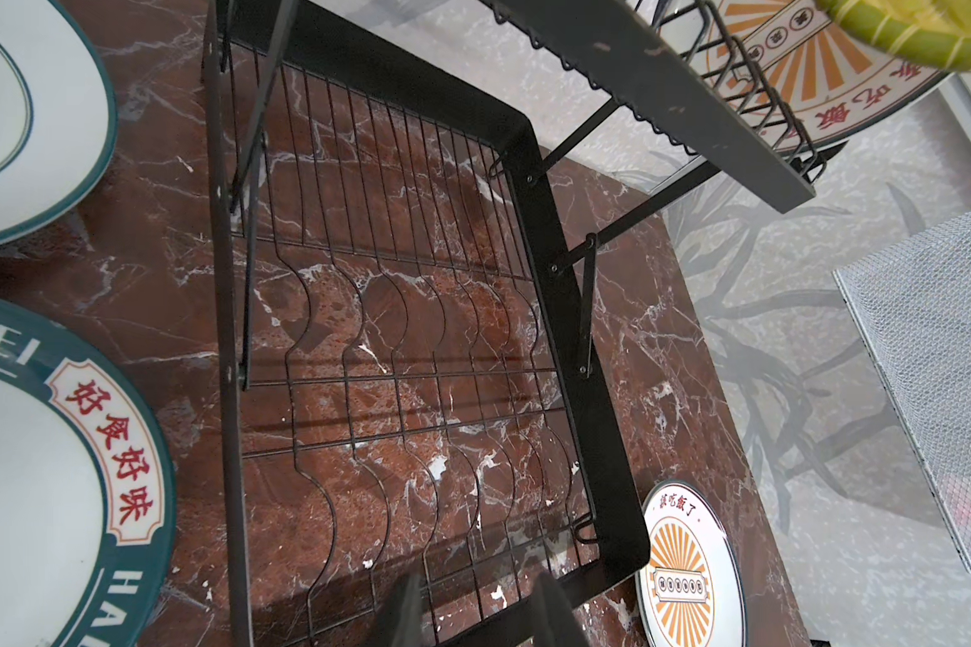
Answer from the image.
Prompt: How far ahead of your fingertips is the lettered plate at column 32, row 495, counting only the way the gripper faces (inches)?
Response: 3.0 inches.

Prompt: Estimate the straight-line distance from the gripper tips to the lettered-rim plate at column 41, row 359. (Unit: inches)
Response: 9.1 inches.

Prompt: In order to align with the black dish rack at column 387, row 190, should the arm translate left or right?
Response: Left.

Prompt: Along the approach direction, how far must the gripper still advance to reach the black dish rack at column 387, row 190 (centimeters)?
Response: 33.8 centimeters.

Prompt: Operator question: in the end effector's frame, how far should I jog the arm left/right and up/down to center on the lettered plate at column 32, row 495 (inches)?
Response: Left: 7.8 inches, down: 1.8 inches.

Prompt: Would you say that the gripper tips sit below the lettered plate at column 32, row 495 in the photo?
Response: Yes.

